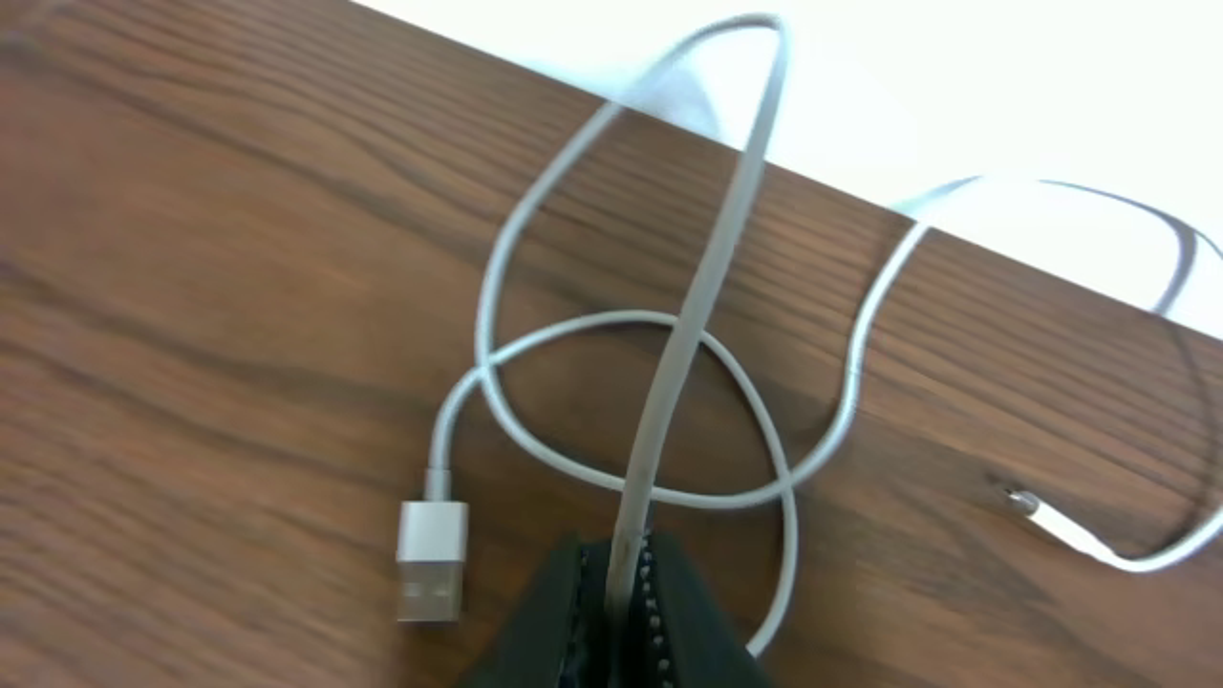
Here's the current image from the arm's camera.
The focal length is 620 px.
Is the plug seen at column 430, row 555's width bigger than 3 cm? Return a boolean. False
How long is the plug seen at column 430, row 555 at its longest point? A rough figure will do. It's about 3 cm long.
